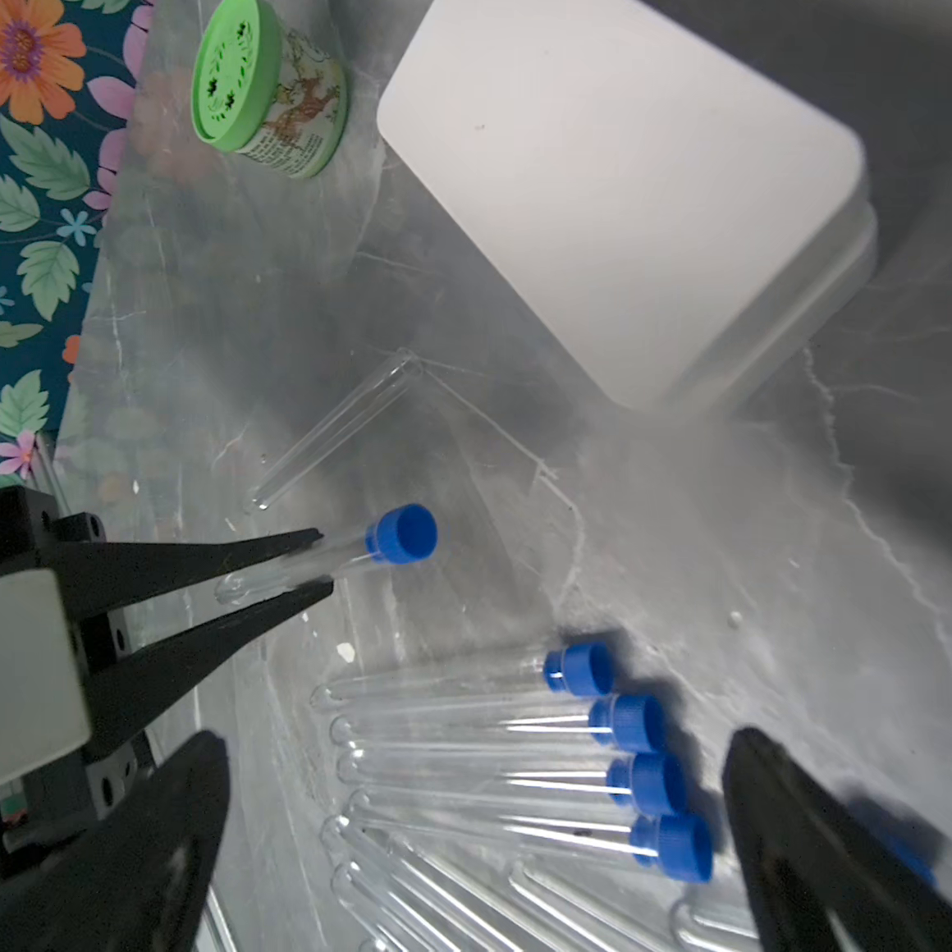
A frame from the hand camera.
What is the fingertip distance to the green-lidded jar? [inches]
Answer: 10.9 inches
Which horizontal and vertical shift centers the end effector on the white rounded-corner plastic box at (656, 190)? [inches]
Answer: 1.7 inches to the right, then 3.2 inches up
quick check: the blue stopper at (399, 539) left or right of the tool tip
Answer: left
For this image, determine the depth of the blue stopper at (399, 539). [inches]
Answer: 6.3 inches
